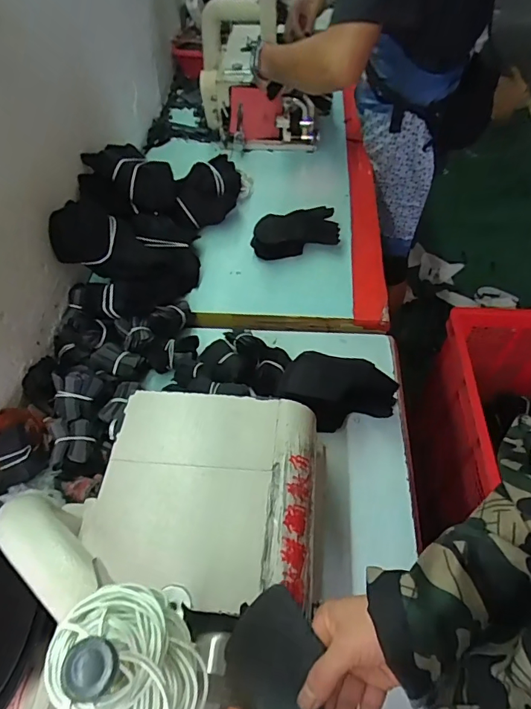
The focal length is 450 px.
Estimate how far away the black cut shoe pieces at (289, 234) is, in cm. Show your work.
Edges: (250, 242), (339, 227)
Physical size ≈ 17.2 cm
Size in pixels = √((339 − 250)² + (242 − 227)²) = 90 px
Depth = focal length × physical size / size in pixels = 450 × 17.2 / 90 = 86.0 cm
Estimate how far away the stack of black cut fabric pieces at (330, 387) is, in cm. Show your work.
Edges: (278, 385), (394, 404)
Physical size ≈ 16.7 cm
Size in pixels = √((394 − 278)² + (404 − 385)²) = 118 px
Depth = focal length × physical size / size in pixels = 450 × 16.7 / 118 = 63.7 cm
